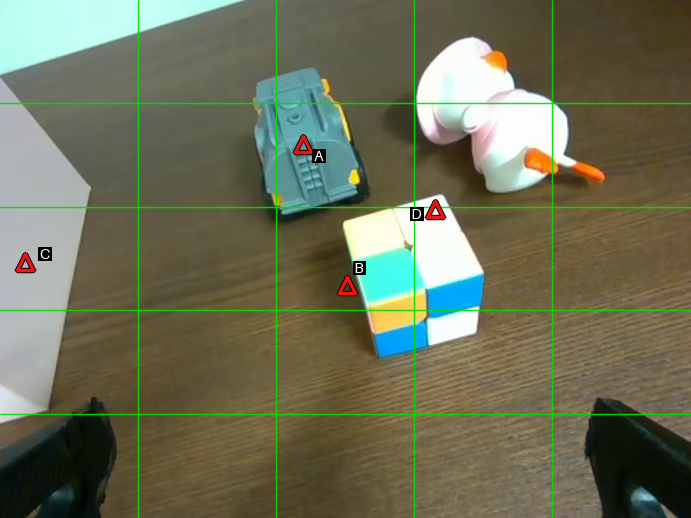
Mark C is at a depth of 25.5 centimeters.
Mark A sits 24.2 centimeters from the camera.
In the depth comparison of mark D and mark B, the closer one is mark D.
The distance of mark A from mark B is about 8.0 centimeters.
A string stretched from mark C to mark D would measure 22.4 centimeters.
